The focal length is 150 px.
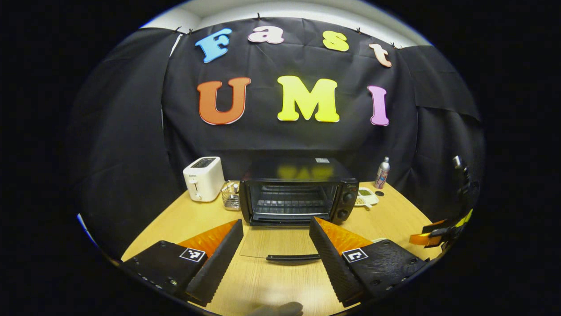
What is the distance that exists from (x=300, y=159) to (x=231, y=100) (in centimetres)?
48.8

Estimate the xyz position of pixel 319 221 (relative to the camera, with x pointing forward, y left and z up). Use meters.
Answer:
(0.130, -0.041, -0.075)

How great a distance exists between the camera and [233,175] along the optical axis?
0.728 m

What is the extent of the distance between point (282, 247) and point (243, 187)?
0.214m

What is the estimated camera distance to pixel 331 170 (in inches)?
15.78

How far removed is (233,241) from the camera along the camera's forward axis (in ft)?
0.344

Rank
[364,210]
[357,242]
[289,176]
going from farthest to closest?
[364,210], [289,176], [357,242]

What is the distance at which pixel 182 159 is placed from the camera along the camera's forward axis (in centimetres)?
68.9

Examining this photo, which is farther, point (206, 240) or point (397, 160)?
point (397, 160)

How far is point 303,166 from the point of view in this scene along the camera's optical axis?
0.434 meters

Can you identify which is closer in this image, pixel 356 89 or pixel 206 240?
pixel 206 240

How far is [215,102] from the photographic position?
632 mm

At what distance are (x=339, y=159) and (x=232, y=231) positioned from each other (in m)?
0.720

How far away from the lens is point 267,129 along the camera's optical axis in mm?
688

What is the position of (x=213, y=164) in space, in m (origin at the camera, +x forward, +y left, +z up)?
(0.521, 0.266, -0.030)

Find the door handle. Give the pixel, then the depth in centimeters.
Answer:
[293,258], 25.8 centimeters

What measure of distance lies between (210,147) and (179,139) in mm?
218

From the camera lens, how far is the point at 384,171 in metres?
0.548
